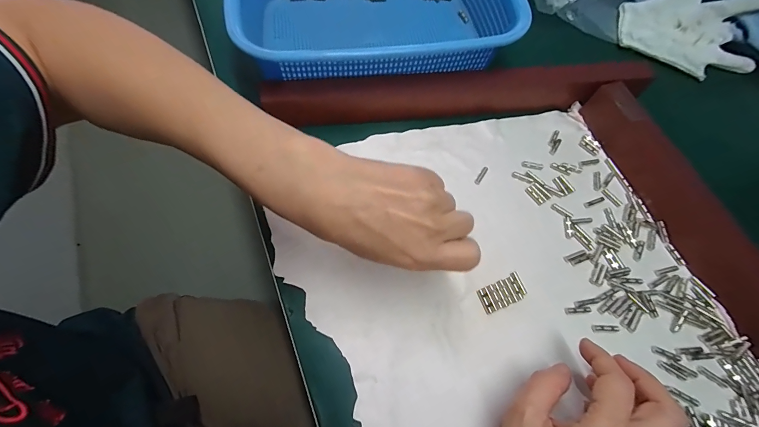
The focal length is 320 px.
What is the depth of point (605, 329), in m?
0.262
